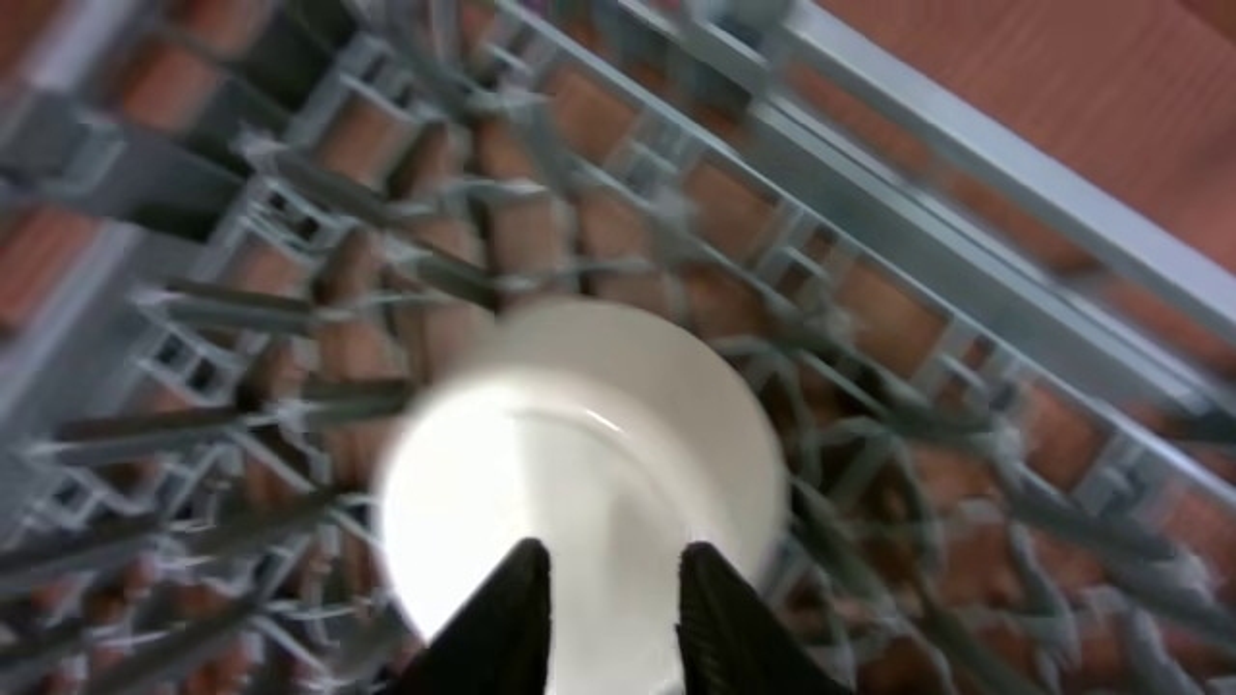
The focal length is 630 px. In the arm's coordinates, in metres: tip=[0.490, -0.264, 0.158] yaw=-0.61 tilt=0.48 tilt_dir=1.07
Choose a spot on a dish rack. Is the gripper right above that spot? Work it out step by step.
Dish rack: at (916, 493)
Spot straight below the gripper: (625, 509)
Error right in the image ~ 0.102 m
Error up in the image ~ -0.013 m (measured in the arm's xy plane; from this camera angle, the point appears above the landing spot)
Image right, in the arm's axes = (cos(yaw), sin(yaw)) = (cos(-0.61), sin(-0.61)) = (0.820, -0.573)
Image up, in the arm's axes = (-sin(yaw), cos(yaw)) = (0.573, 0.820)
Move = error right * image right + error up * image up = 0.102 * (0.820, -0.573) + (-0.013) * (0.573, 0.820) = (0.076, -0.069) m
Goal = tip + move = (0.490, -0.264) + (0.076, -0.069) = (0.566, -0.333) m
Length of the move = sqrt(0.076**2 + (-0.069)**2) = 0.103 m
Lined up (within 0.02 m)? 0.103 >= 0.02, so no
